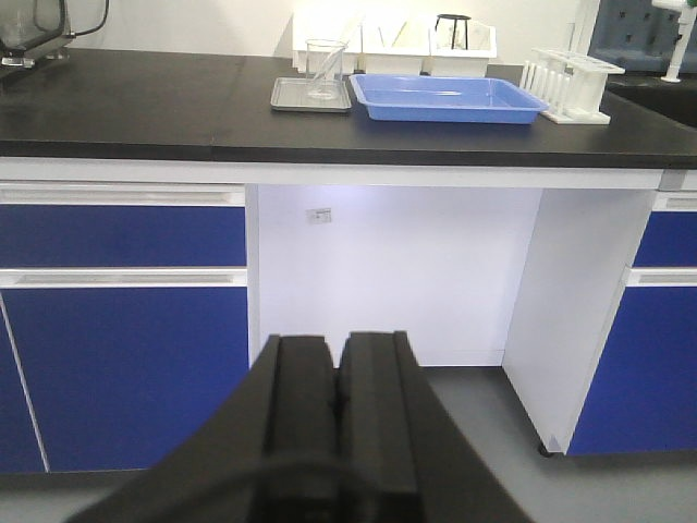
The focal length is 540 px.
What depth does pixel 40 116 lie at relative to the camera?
841 millimetres

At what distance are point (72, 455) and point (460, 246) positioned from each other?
0.93m

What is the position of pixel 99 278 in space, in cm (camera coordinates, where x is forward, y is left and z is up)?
(85.7, 37.5, -6.3)

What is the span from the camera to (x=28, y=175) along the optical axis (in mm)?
763

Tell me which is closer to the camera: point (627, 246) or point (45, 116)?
point (45, 116)

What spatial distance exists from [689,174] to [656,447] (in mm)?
628

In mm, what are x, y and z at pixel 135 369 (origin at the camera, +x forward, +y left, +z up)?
(939, 348, -228)

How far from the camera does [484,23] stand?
1413 mm

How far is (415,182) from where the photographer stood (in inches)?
32.10

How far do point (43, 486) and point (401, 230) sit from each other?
931 mm

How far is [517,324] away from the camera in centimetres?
137.0

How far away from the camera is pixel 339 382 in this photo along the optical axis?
0.337 ft

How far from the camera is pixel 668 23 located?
1417 mm

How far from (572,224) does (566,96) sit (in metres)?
0.28

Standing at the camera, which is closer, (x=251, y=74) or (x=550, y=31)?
(x=251, y=74)

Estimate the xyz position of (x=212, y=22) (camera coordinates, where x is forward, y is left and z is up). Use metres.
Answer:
(1.363, 0.309, 0.549)

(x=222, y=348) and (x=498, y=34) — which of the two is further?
(x=498, y=34)

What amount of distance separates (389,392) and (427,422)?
0.01 m

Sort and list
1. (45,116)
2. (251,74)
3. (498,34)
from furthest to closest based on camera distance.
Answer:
1. (498,34)
2. (251,74)
3. (45,116)

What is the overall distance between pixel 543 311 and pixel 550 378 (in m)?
0.15

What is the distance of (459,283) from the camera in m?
1.35

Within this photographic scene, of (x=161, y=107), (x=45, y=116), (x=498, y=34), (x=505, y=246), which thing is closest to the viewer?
(x=45, y=116)

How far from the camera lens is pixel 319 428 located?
88 millimetres
